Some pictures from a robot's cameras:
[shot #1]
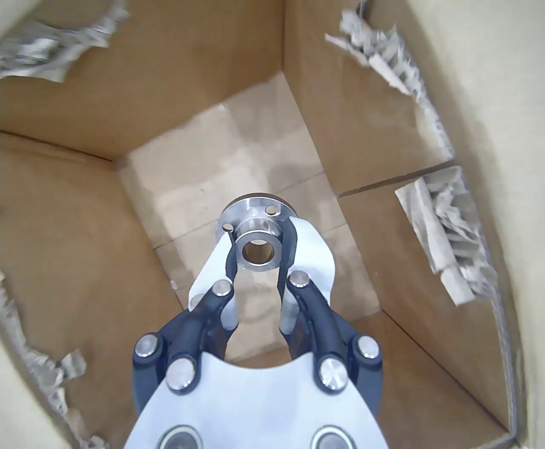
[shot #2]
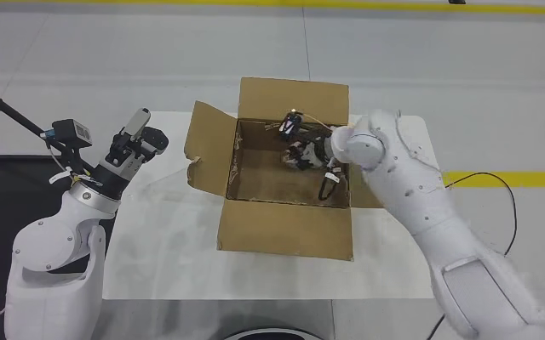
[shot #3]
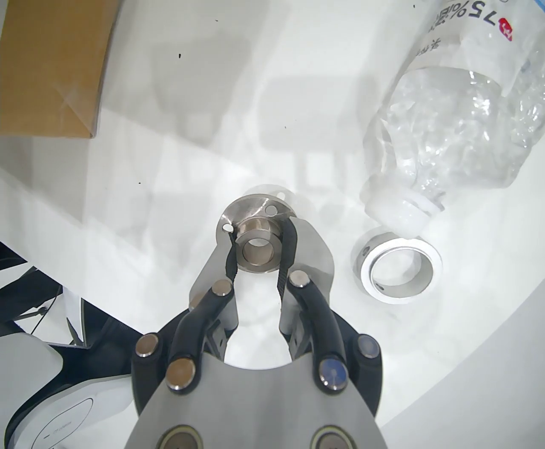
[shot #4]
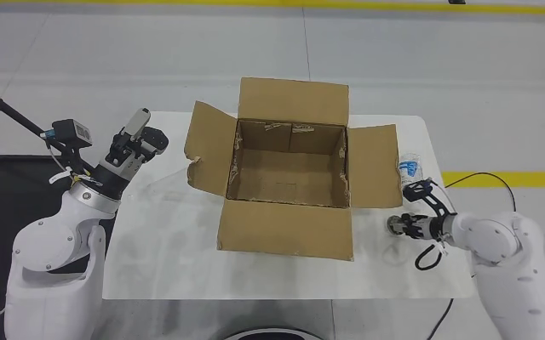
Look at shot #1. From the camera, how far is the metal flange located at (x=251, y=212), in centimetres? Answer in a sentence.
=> It's 12.4 centimeters away.
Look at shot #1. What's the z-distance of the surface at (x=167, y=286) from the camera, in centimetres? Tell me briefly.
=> Roughly 24.3 centimeters.
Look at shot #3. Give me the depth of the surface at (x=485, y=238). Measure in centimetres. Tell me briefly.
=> Roughly 12.3 centimeters.
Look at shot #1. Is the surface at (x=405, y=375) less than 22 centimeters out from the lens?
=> yes
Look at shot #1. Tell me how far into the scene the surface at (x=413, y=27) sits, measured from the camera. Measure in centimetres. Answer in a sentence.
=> The depth is 6.3 centimeters.
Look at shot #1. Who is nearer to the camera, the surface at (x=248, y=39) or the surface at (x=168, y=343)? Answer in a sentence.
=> That's the surface at (x=168, y=343).
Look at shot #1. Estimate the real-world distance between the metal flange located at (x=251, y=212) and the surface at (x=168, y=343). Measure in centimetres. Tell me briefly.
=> About 7.5 centimeters apart.
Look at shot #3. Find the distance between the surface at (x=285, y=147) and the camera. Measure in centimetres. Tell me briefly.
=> Close to 13.7 centimeters.
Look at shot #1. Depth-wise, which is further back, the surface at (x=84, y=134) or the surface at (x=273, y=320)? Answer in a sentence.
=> It would be the surface at (x=273, y=320).
